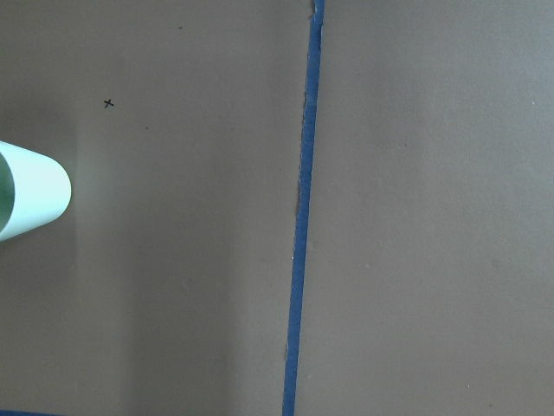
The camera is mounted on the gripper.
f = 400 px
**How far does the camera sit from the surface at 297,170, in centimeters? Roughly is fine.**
33

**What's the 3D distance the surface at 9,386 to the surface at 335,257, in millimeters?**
299

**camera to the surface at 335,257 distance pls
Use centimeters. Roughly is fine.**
33

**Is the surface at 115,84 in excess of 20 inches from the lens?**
no

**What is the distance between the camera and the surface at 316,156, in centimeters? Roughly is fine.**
32

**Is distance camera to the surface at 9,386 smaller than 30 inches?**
yes

